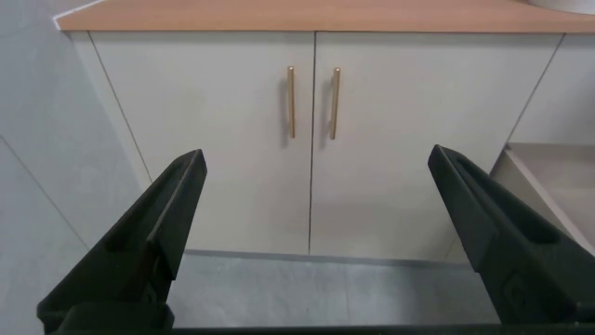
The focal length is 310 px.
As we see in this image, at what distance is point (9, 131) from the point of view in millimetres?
446

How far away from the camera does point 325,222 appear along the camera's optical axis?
83.5cm

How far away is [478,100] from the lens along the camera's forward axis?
563 millimetres

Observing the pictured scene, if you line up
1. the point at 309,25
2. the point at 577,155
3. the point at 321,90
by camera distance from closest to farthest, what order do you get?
the point at 309,25 < the point at 321,90 < the point at 577,155

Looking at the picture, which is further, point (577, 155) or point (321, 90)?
point (577, 155)

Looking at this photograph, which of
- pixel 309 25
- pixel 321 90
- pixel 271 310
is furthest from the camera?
pixel 271 310

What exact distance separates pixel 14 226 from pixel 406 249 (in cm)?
89.5

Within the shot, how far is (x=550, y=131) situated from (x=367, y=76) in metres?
0.408

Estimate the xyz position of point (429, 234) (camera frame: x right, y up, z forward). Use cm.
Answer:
(37.8, -16.6, 83.6)

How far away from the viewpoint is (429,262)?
102.9 cm

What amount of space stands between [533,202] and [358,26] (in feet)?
1.519

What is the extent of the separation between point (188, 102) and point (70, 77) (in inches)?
8.38

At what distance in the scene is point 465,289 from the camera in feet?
3.174

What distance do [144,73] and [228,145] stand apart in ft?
0.714

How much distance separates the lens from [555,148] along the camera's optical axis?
0.632 meters

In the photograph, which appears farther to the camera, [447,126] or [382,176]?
[382,176]

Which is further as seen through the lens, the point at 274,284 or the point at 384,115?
the point at 274,284

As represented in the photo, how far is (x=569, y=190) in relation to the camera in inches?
27.74

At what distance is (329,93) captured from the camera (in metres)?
0.577

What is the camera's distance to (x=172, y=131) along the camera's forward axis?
0.663 metres

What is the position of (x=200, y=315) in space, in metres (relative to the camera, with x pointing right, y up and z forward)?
(-0.289, -0.430, 0.911)

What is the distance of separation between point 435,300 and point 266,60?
2.882 ft

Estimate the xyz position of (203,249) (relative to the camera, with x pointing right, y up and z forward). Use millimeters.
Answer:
(-293, -239, 956)
